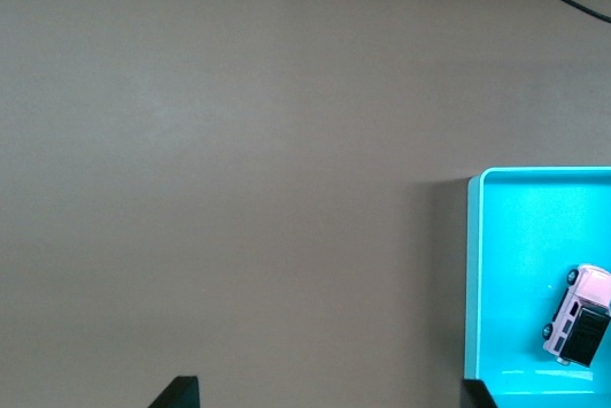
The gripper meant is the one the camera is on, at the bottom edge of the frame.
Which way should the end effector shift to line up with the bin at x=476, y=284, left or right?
right
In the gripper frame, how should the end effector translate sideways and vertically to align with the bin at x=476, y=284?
right 131 mm, down 35 mm
